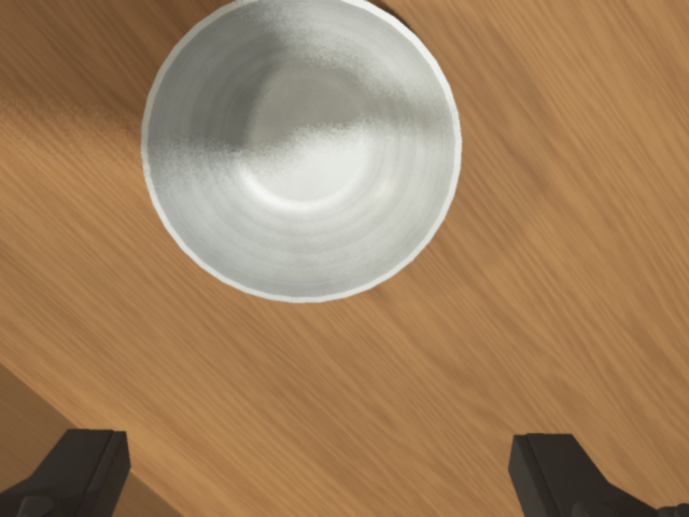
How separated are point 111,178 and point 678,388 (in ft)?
1.218

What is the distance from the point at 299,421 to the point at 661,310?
23.4 centimetres

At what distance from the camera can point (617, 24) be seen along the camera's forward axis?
33.8cm

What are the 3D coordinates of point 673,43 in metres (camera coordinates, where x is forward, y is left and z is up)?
(0.342, -0.169, 0.110)

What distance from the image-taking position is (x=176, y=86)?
1.028 feet

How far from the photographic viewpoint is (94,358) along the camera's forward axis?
404 mm

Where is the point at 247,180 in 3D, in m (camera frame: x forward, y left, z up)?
(0.358, 0.054, 0.043)

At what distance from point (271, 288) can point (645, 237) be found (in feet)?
0.712

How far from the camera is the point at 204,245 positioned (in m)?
0.343

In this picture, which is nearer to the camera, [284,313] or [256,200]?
[256,200]

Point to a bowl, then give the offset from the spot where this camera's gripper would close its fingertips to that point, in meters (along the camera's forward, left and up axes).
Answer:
(300, 147), offset (0.220, 0.019, 0.099)

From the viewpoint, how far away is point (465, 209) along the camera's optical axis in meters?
0.374

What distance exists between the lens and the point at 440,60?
342mm

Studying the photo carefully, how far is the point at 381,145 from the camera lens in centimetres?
35.3

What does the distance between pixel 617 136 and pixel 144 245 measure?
0.886 feet

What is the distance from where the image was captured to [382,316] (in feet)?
1.308
